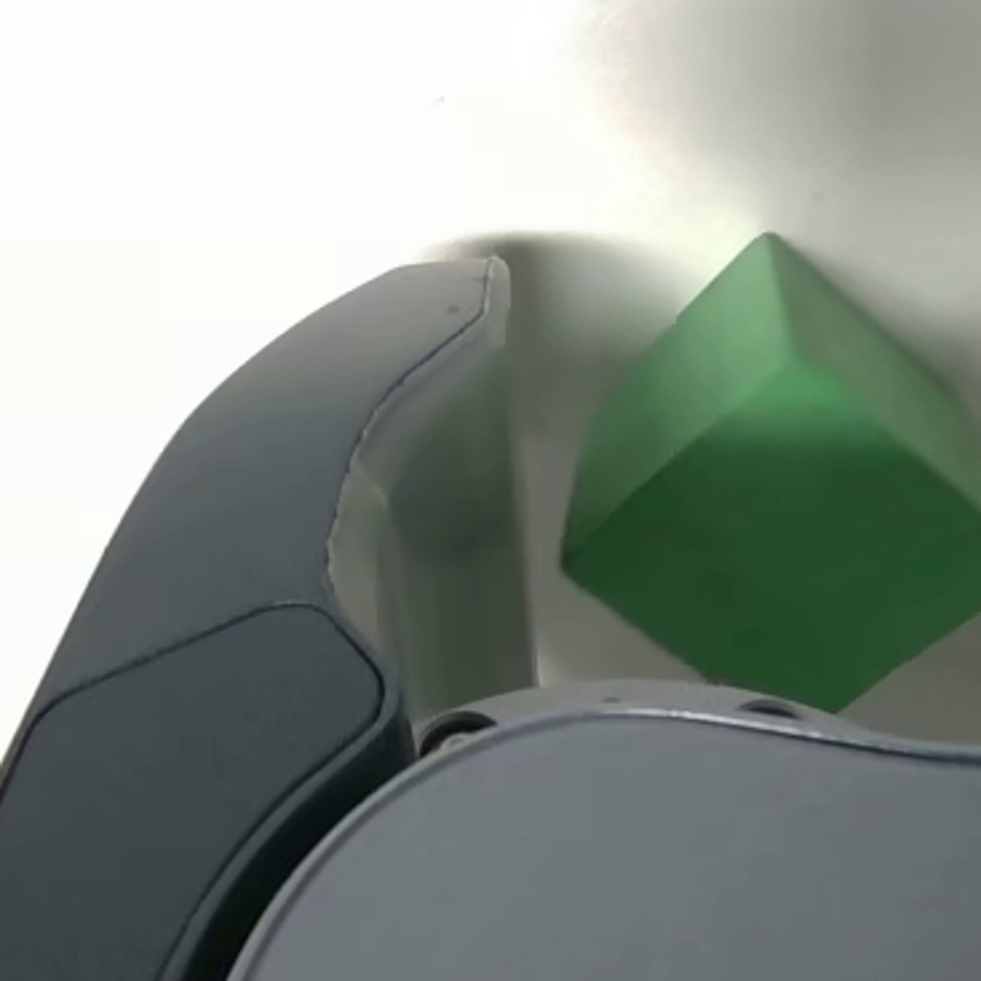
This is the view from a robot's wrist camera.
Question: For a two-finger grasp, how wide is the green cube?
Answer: 2.0 inches

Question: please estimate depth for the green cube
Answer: 4.4 inches

